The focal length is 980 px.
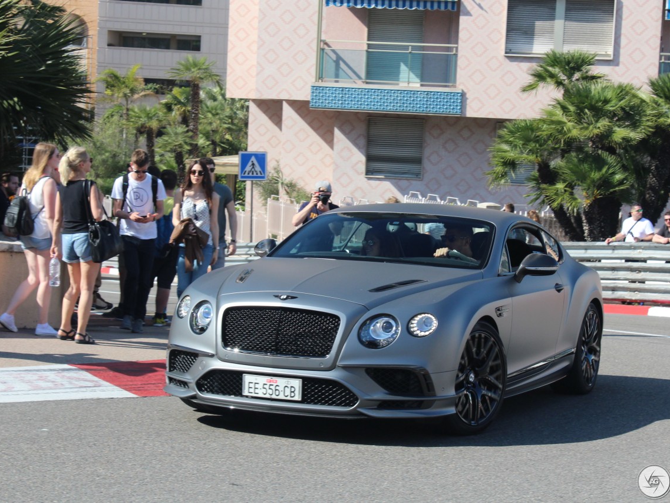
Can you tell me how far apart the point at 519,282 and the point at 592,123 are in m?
13.4

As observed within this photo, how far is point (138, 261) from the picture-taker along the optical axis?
10.6 meters

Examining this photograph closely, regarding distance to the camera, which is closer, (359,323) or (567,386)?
(359,323)

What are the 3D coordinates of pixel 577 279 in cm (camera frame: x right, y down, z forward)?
(204, 24, 820)

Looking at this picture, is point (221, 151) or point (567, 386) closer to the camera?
point (567, 386)

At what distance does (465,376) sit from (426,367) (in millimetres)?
500

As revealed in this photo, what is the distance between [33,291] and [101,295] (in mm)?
6027

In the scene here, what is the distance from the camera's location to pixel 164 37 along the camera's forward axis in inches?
2518

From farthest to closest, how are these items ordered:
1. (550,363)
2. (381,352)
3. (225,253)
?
(225,253) > (550,363) > (381,352)

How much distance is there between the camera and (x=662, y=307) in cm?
1713

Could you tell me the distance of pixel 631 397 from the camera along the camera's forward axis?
8259mm

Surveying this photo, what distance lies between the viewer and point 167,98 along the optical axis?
157ft

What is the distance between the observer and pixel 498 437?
6.42 metres

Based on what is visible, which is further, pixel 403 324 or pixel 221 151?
pixel 221 151

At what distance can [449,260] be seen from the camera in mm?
6998

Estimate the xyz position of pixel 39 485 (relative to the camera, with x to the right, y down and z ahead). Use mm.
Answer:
(-1460, 1152, 4850)

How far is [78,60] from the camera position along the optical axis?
13717mm

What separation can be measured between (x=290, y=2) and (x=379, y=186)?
5.93 m

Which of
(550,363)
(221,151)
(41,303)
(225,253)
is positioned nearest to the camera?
(550,363)

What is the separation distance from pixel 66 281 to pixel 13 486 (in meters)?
5.84

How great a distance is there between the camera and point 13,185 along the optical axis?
1268 cm

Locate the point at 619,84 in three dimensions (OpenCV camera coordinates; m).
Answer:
(5.86, -3.43, 20.07)

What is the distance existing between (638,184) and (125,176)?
12.8 meters
